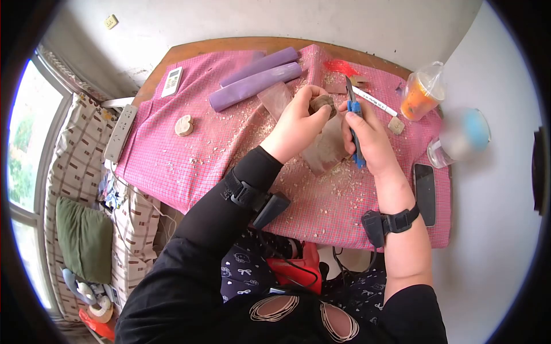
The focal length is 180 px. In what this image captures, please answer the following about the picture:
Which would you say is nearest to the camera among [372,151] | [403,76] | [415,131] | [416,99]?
[372,151]

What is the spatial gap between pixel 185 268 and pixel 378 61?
2.449 ft

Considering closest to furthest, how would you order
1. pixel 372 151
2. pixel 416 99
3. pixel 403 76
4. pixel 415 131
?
1. pixel 372 151
2. pixel 416 99
3. pixel 415 131
4. pixel 403 76

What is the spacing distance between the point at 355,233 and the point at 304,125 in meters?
0.223

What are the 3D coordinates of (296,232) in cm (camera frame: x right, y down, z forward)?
(3.5, 11.4, 31.2)

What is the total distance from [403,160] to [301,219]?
0.275 m

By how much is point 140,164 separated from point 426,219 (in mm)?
730

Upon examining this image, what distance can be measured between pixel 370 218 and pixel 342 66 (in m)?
0.424

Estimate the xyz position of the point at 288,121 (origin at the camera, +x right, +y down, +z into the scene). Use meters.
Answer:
(0.017, -0.072, 0.255)

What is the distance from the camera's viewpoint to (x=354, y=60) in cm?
44.4

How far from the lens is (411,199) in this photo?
235 mm

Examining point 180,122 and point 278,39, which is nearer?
point 180,122

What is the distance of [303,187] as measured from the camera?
0.333 metres

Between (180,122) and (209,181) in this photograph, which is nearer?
(209,181)

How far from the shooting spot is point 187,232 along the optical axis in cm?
25.5

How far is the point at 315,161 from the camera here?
343 millimetres

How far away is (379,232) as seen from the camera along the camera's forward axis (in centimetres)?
26.1

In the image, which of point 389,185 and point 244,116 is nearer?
point 389,185

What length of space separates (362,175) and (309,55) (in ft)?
1.122

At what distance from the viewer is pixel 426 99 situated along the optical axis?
262 millimetres

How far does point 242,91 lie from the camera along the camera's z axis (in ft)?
1.234

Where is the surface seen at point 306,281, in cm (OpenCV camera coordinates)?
(8.5, 33.3, 44.8)

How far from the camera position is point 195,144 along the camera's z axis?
0.376m
